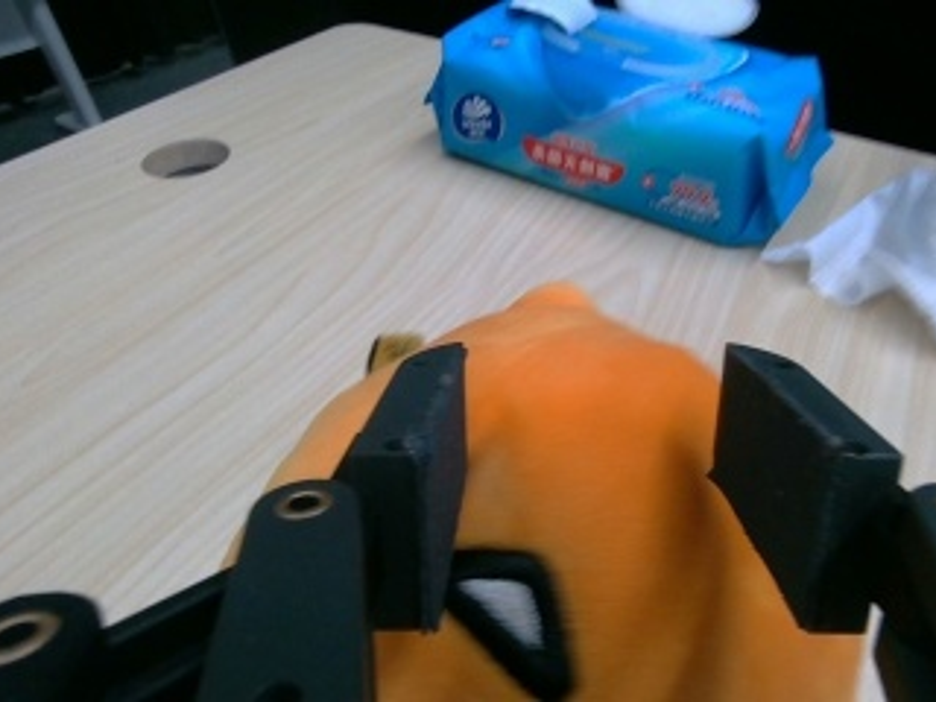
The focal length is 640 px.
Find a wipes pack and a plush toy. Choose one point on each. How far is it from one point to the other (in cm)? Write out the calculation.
Wipes pack: at (659, 121), depth ≈ 30.9 cm
Plush toy: at (592, 402), depth ≈ 12.7 cm
Difference in the image plane ≈ 13.2 cm
Depth difference = 30.9 - 12.7 = 18.2 cm
Straight-line distance = √(difference in the image plane² + depth difference²) = √(13.2² + 18.2²) = 22.5 cm
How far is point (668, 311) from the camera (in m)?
0.293
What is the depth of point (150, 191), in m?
0.357
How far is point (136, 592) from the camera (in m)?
0.194
